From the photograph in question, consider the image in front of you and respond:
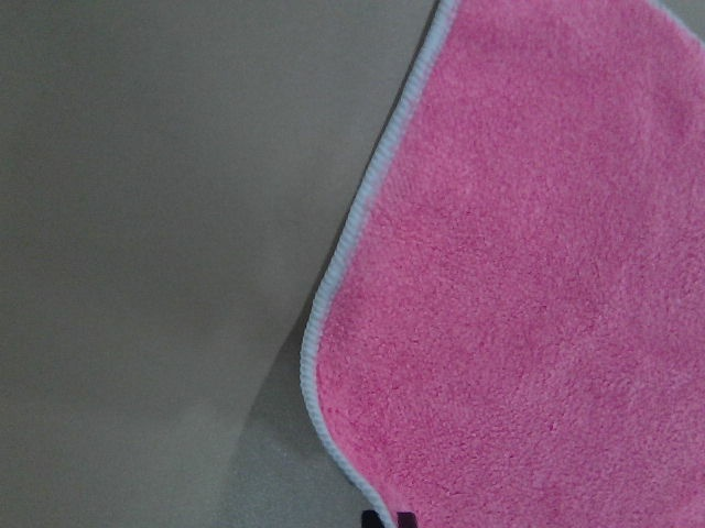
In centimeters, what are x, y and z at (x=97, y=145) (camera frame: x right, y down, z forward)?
(-8.5, -4.0, 17.1)

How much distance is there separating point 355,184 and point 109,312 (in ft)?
0.330

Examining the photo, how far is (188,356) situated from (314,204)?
0.074m

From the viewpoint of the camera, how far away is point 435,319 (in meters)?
0.207

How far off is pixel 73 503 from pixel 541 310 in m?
0.196

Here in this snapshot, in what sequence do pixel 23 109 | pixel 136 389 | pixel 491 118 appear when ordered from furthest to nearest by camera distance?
1. pixel 491 118
2. pixel 136 389
3. pixel 23 109

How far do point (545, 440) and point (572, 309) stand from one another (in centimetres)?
5.9

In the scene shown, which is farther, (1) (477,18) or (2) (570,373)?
(2) (570,373)

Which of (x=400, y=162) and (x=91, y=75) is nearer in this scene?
(x=91, y=75)

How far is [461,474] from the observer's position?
215mm

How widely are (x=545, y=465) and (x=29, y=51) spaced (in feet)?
0.833

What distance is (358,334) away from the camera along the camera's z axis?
0.201m

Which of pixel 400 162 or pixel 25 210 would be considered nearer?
pixel 25 210

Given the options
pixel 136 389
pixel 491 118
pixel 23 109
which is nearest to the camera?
pixel 23 109

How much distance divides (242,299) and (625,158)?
0.170 metres

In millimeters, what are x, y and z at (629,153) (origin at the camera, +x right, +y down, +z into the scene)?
(118, -48, 217)

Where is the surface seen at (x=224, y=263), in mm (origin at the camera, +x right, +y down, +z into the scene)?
(-47, -1, 188)

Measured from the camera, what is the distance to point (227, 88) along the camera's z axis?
18.1 centimetres

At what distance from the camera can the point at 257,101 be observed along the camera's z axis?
0.606ft

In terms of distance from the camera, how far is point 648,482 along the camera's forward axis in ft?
0.773

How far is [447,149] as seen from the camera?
204 mm

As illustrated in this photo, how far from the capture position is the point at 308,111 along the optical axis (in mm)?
190

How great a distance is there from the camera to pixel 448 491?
216 mm
